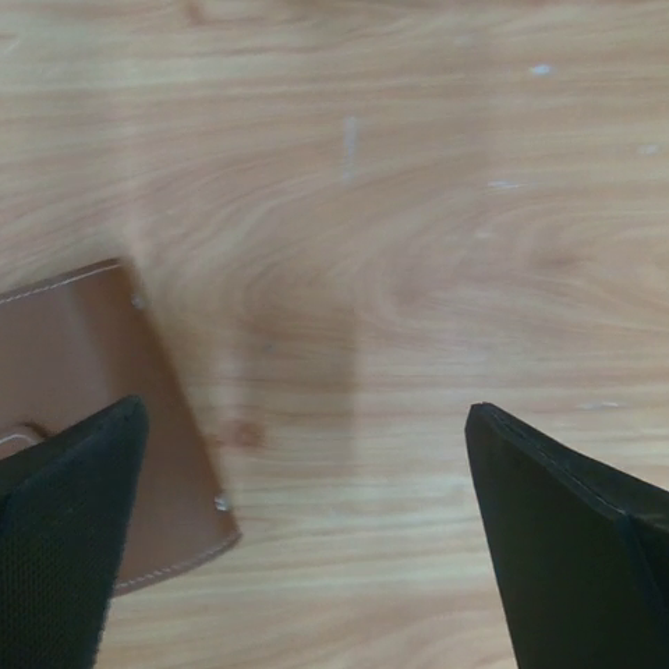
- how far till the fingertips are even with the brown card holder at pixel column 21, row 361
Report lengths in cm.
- Approximately 3.0 centimeters
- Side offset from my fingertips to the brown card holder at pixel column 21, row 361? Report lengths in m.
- 0.088 meters to the left
